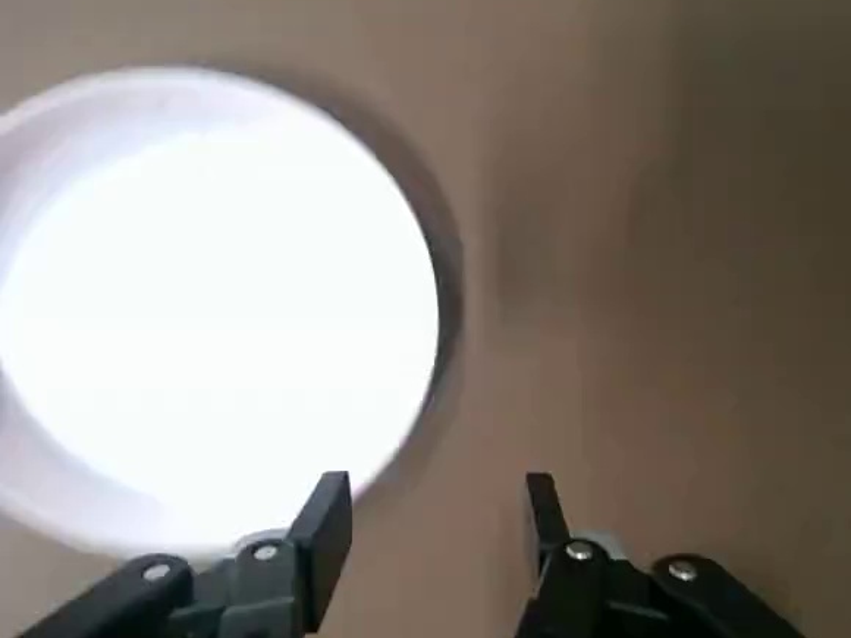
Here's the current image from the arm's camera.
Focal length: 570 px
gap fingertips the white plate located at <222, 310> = 13 cm
